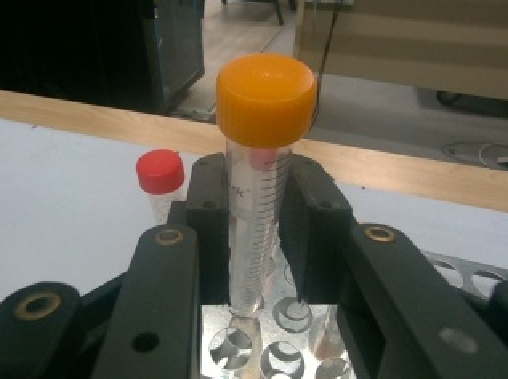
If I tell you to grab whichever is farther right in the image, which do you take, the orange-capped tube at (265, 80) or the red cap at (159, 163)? the orange-capped tube
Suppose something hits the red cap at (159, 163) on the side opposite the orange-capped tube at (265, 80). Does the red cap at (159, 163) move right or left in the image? right
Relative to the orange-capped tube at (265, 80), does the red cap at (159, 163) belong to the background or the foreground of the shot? the background
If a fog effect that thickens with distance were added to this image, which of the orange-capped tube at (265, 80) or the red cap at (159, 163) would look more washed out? the red cap
